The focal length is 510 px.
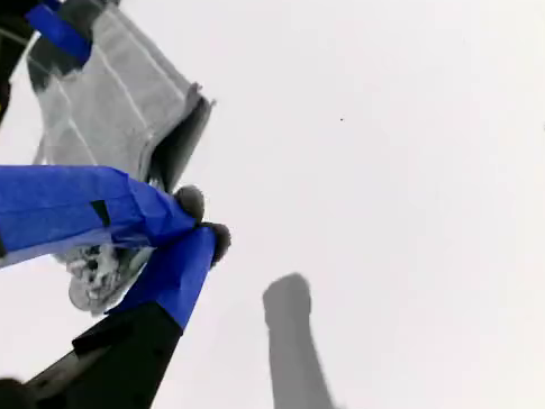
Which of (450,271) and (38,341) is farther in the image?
(38,341)

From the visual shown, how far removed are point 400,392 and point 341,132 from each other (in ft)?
0.248

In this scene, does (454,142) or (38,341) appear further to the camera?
(38,341)

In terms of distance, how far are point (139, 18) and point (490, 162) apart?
0.290 metres

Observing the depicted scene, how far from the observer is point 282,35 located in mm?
198

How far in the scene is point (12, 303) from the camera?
1.159ft

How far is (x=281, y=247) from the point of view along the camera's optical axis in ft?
0.537

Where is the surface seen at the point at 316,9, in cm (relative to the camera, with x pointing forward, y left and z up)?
(18.6, -1.6, 7.2)

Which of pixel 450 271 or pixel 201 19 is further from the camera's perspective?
pixel 201 19

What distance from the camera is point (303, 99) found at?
0.176m

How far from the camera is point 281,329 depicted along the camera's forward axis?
15.4cm

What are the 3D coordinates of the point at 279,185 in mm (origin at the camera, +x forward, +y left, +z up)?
(173, -2, 6)

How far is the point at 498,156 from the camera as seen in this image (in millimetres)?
116

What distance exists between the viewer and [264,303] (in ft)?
0.533

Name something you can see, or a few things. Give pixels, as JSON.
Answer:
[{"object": "towel", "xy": [111, 103]}]

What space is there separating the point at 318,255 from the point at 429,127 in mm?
48

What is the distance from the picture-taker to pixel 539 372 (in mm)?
98

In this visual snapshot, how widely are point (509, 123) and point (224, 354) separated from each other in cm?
11.2
